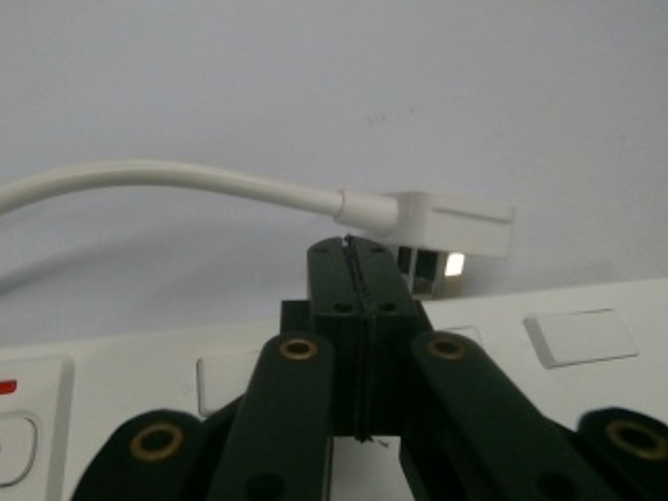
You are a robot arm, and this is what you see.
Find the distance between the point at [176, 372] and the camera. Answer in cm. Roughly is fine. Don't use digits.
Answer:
Ten centimetres
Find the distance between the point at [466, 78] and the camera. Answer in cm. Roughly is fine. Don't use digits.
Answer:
Twenty-two centimetres
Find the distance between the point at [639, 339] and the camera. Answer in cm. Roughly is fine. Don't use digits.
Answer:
Thirteen centimetres
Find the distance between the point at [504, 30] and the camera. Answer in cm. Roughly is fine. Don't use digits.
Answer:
Twenty-five centimetres
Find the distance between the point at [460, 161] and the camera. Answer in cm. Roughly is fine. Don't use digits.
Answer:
Nineteen centimetres
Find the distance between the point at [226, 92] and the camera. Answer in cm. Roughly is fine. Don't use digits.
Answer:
Nineteen centimetres
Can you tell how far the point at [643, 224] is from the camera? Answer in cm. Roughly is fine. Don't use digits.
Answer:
Nineteen centimetres
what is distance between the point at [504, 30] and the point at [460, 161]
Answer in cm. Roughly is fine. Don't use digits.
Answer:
Eleven centimetres
